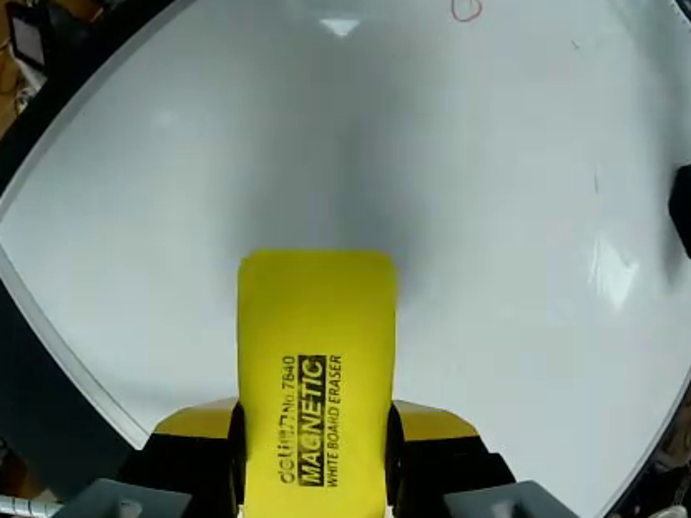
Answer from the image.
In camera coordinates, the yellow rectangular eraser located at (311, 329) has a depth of 0.092 metres.
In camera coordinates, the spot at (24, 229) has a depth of 0.165 metres.
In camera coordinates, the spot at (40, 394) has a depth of 0.163 metres.
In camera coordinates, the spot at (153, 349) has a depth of 0.174 metres.
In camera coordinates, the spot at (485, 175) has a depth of 0.198 metres.
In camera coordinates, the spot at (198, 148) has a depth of 0.181 metres.
